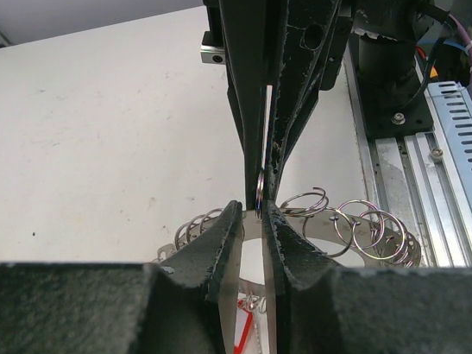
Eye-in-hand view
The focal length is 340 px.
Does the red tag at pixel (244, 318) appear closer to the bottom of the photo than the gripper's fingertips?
yes

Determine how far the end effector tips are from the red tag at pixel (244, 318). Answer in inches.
7.3 inches

